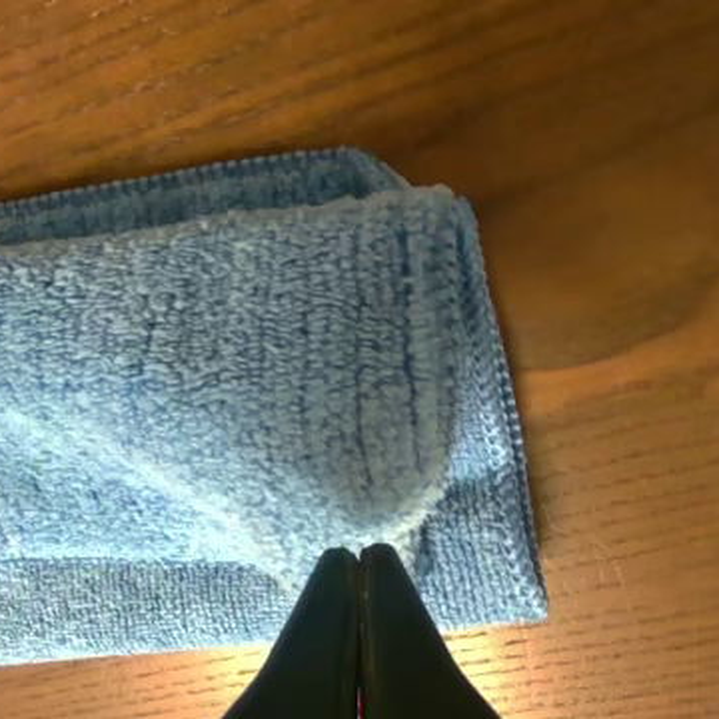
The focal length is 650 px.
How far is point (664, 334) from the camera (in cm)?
13.2
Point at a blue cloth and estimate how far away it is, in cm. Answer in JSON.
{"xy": [96, 396], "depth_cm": 12.2}
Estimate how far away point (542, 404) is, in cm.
13.9
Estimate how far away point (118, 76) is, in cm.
13.9
